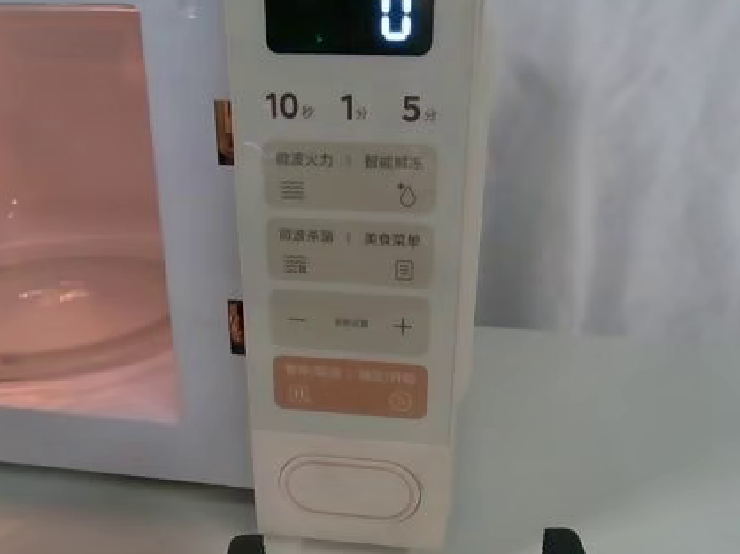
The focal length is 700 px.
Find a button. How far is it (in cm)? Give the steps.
Pixel: (342, 485)
Opposite edges: (280, 480), (421, 494)
Span in pixels = √((421 - 280)² + (494 - 480)²) = 142 px
Real span ≈ 5.8 cm
Depth = focal length · real span / span in pixels = 700 · 5.8 / 142 = 28.6 cm
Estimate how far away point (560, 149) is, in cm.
56.2
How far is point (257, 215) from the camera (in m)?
0.243
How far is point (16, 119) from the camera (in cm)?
52.3
